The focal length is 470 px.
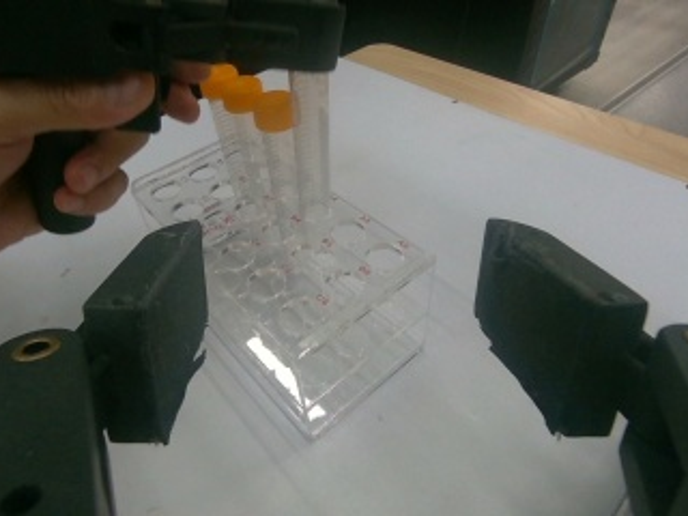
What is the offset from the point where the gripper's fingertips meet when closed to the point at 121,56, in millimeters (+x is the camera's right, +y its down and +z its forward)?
(-66, -66, 20)

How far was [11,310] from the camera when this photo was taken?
284 mm

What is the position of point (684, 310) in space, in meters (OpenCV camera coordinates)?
(0.188, 0.029, 0.271)

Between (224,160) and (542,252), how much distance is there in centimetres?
21.8

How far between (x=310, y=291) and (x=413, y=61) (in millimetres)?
451

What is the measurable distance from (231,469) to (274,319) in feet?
0.267

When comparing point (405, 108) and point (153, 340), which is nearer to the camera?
point (153, 340)

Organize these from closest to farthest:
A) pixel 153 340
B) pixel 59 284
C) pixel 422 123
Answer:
pixel 153 340 < pixel 59 284 < pixel 422 123

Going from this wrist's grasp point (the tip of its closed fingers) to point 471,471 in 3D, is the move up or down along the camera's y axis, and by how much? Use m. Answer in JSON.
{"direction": "down", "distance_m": 0.089}

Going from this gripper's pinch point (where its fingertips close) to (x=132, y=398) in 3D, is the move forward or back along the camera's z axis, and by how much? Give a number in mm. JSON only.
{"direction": "back", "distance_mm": 41}

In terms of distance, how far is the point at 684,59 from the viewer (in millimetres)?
2066

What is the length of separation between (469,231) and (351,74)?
26.3 centimetres

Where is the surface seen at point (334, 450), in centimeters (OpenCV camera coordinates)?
(-0.5, 9.1, 22.0)

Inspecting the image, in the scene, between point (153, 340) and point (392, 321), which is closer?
point (153, 340)

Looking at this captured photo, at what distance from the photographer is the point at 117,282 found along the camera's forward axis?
0.244 feet

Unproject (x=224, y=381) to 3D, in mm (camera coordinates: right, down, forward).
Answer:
(-64, 66, 247)

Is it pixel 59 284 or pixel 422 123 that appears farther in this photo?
pixel 422 123

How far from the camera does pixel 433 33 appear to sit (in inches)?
53.29

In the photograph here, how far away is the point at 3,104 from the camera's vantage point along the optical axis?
14.6 centimetres

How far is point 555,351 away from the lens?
0.082 metres

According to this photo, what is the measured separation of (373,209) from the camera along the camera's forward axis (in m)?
0.343

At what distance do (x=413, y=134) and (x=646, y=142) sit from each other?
201 mm

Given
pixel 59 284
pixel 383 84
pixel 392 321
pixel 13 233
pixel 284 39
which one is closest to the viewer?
pixel 284 39

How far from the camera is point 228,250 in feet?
0.722

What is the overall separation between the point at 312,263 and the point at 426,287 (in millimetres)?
101

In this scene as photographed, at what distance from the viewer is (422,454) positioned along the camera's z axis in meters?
0.219

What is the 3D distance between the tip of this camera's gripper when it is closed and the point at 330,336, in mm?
71
